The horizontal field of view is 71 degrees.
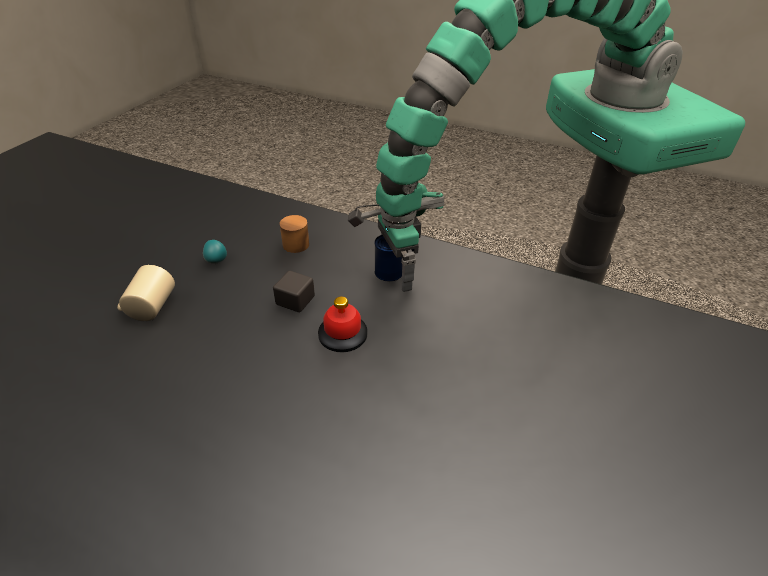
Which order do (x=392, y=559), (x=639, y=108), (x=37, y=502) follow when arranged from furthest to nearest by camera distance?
(x=639, y=108) > (x=37, y=502) > (x=392, y=559)

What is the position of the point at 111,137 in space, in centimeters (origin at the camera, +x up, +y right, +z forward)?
(98.6, -178.5, 352.7)

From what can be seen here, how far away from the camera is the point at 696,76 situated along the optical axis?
2942mm

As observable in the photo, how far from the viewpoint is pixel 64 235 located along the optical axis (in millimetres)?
1239

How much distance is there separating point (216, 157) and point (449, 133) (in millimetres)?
1522

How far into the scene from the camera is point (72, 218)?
4.236 ft

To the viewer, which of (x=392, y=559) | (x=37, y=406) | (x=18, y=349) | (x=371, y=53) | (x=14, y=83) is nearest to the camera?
(x=392, y=559)

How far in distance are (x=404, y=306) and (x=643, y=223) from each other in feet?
7.327

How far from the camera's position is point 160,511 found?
74.9cm

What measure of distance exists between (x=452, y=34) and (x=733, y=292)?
2.165 m

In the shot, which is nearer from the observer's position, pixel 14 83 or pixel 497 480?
pixel 497 480

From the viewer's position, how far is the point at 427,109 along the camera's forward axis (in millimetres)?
904

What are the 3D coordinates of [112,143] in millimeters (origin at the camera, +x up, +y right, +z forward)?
(929, -1746, 3463)

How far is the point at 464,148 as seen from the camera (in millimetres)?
3456

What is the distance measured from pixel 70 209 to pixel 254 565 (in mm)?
1028

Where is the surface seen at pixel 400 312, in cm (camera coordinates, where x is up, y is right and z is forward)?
(-4.8, 3.2, 105.6)

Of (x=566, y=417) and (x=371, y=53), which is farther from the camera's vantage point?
(x=371, y=53)

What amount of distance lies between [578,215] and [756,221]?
2.012 meters

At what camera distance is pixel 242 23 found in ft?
13.049

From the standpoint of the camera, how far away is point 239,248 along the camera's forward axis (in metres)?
1.208

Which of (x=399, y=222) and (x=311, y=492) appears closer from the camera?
(x=311, y=492)

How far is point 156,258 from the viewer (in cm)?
117.7

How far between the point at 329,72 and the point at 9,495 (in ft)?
11.987
